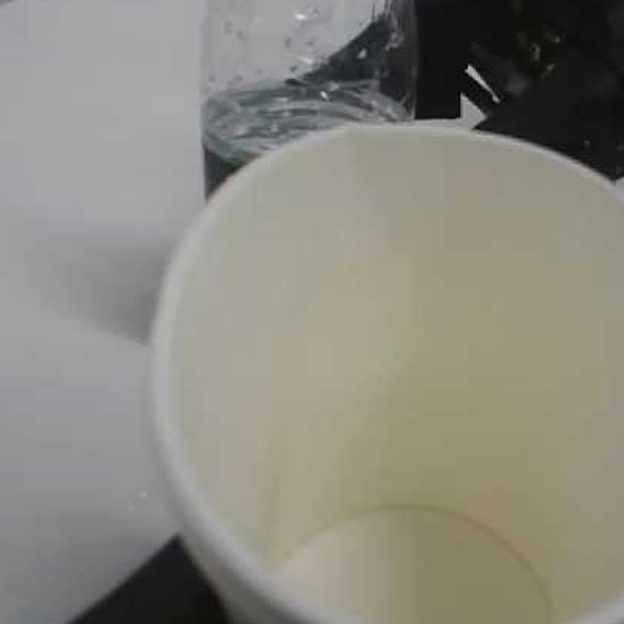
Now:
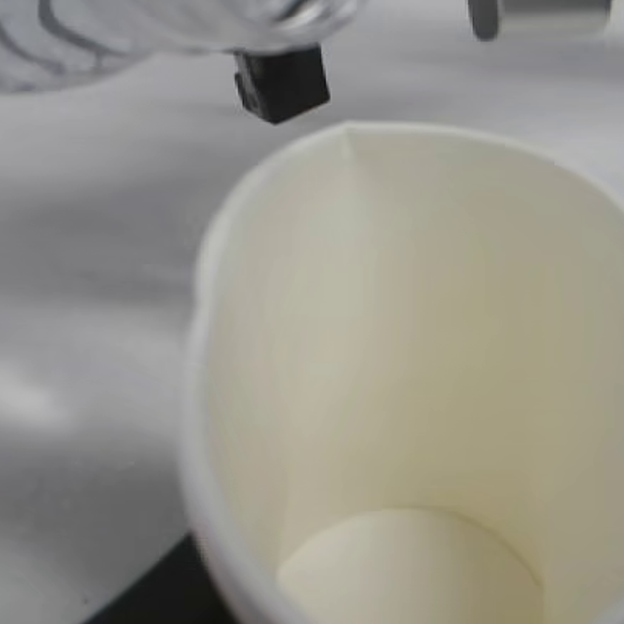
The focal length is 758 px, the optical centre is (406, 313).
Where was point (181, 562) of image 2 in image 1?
on the gripper
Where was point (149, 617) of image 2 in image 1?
on the gripper
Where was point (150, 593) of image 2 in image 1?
on the gripper
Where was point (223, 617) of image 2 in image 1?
on the gripper
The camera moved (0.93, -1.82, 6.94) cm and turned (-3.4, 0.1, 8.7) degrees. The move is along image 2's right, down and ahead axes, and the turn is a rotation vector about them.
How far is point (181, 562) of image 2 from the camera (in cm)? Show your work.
In image 1: it moves with the camera, so can't triangulate
Depth by eye ≈ 9.0 cm
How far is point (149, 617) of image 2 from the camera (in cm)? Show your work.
In image 1: it moves with the camera, so can't triangulate
Depth by eye ≈ 8.0 cm
